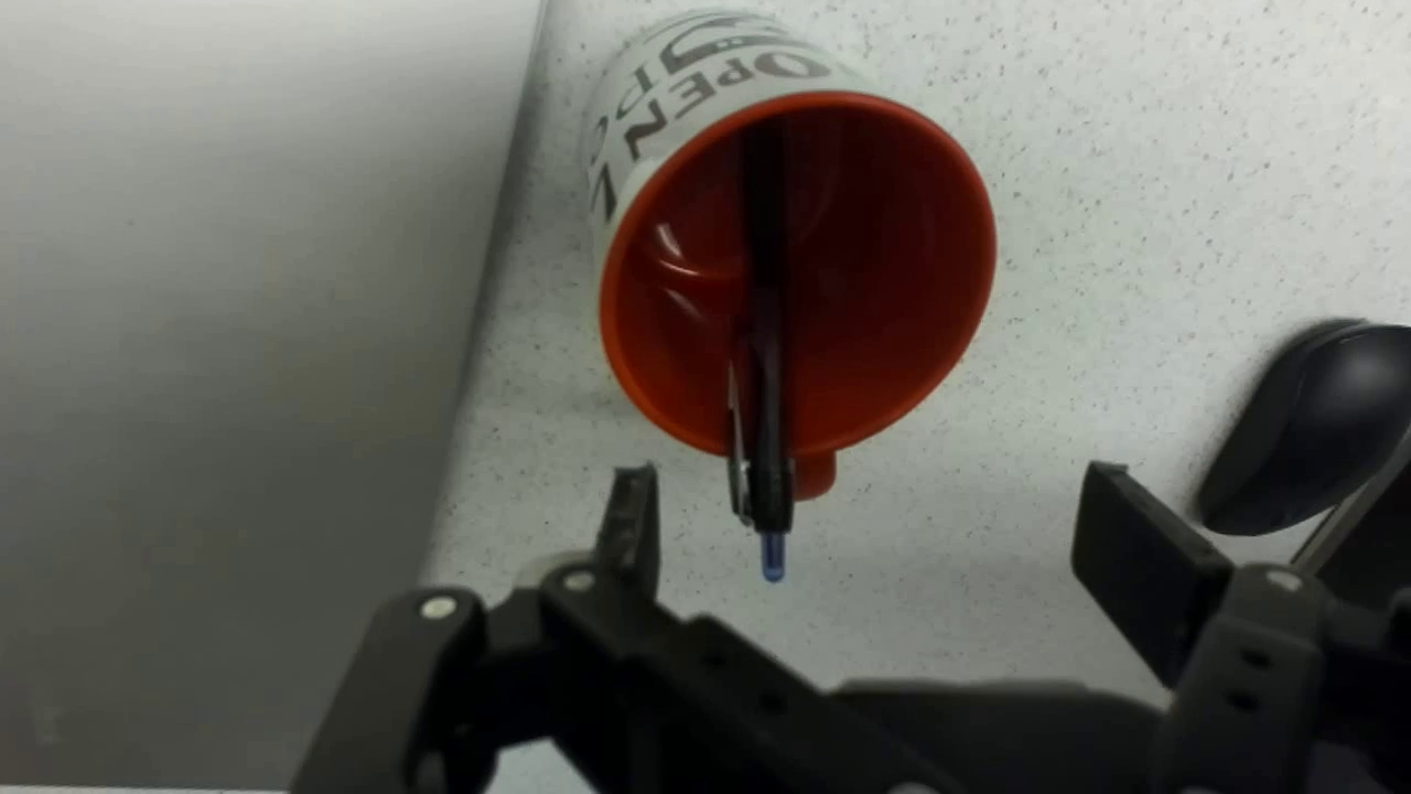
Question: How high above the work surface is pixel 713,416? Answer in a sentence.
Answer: It's 9.0cm up.

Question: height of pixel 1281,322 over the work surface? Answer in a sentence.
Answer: It's 0.0cm up.

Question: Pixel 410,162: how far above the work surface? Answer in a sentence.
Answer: It's 1.8cm up.

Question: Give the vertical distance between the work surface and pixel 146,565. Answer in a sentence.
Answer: Its height is 2.1cm.

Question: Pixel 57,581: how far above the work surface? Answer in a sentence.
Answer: Its height is 2.2cm.

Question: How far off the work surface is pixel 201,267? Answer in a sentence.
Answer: It's 2.0cm up.

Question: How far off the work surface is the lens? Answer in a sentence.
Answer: It's 24.4cm up.

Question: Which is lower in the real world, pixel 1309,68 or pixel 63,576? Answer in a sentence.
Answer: Pixel 1309,68 is lower.

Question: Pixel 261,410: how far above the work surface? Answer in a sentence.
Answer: Its height is 2.0cm.

